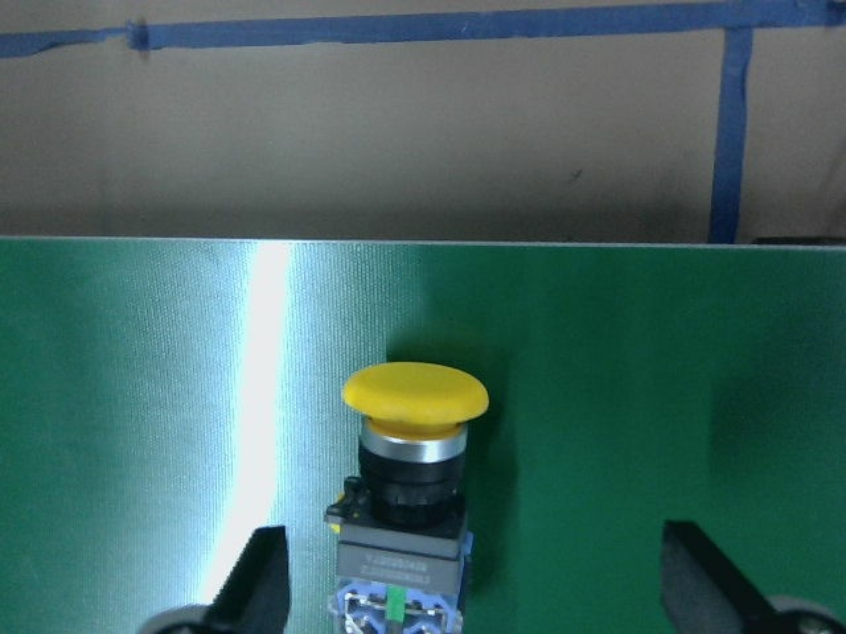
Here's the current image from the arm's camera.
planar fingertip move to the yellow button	left by 16 millimeters; up by 36 millimeters
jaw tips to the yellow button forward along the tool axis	5 millimeters
